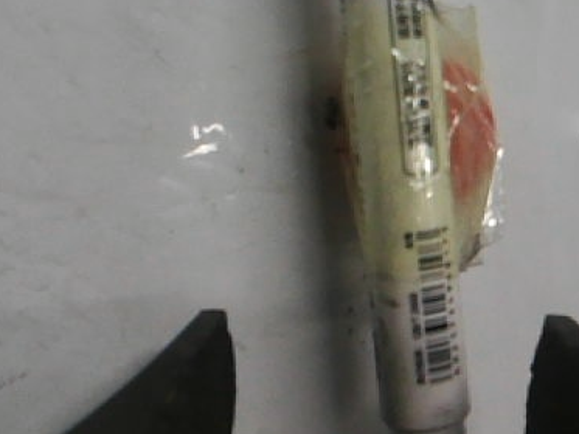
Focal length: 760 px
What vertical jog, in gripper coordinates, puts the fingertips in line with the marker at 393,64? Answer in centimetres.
up by 4
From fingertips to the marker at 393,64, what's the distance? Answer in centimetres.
5
